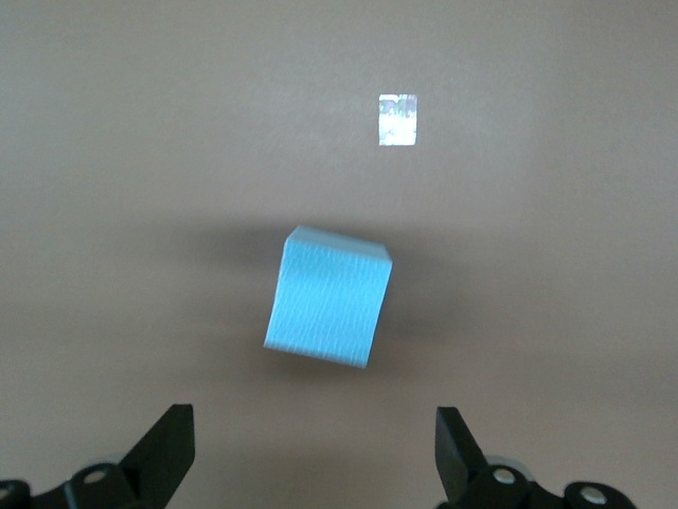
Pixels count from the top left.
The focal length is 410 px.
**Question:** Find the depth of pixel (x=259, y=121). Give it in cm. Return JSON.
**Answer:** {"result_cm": 26.6}

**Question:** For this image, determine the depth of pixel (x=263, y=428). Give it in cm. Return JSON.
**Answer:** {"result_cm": 31.5}

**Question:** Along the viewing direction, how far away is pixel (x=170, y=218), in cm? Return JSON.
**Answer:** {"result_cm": 27.9}

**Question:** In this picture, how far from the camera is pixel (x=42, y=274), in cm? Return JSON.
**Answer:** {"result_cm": 28.7}

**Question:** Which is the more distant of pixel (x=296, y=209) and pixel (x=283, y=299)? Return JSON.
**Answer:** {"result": "pixel (x=296, y=209)"}

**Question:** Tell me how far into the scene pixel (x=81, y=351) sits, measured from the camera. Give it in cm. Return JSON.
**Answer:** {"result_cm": 30.0}

